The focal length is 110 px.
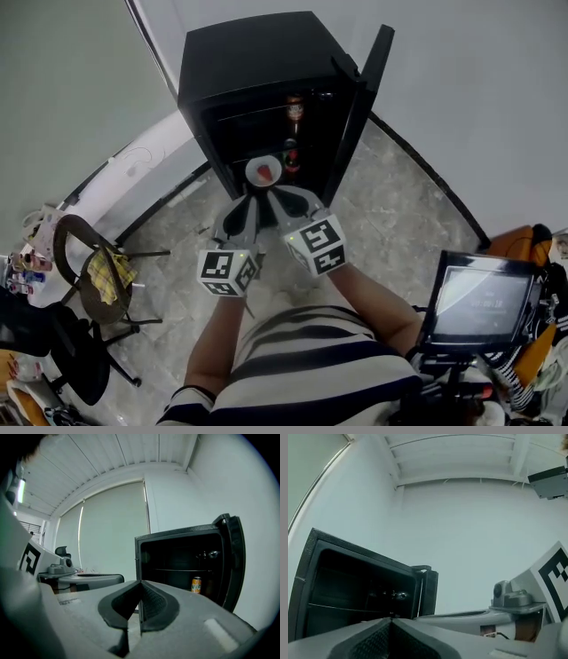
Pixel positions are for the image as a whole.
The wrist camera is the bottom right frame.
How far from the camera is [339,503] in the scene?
0.69 m

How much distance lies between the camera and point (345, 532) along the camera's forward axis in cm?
74.3

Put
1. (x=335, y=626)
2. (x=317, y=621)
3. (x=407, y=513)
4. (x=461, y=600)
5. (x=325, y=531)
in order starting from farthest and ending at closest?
(x=407, y=513) > (x=461, y=600) > (x=325, y=531) > (x=335, y=626) > (x=317, y=621)

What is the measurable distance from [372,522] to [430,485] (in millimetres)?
1214

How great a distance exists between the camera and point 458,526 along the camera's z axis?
4.738 ft

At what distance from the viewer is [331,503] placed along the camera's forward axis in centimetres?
60.7

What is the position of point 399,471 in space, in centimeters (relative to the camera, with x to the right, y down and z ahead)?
(-41.3, -130.8, 175.0)

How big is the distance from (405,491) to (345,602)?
1876mm

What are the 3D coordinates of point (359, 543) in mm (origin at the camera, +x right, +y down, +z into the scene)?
(-628, -48, 922)

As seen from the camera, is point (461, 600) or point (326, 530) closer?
point (326, 530)

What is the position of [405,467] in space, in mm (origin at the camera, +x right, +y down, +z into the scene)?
(-309, -1369, 1756)

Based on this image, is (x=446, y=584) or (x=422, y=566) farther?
(x=446, y=584)

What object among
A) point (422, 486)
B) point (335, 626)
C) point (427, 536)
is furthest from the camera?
point (422, 486)

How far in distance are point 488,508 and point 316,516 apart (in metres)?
1.86

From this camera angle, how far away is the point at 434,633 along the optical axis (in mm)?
65

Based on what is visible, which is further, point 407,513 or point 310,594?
point 407,513

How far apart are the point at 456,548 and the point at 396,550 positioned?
0.72 meters

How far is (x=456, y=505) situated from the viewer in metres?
1.59

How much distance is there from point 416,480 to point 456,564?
148.3cm

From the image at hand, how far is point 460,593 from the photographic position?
1.12 metres

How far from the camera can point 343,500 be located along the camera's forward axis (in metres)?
0.73

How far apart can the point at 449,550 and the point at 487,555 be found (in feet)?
1.39

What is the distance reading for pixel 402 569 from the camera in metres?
0.34
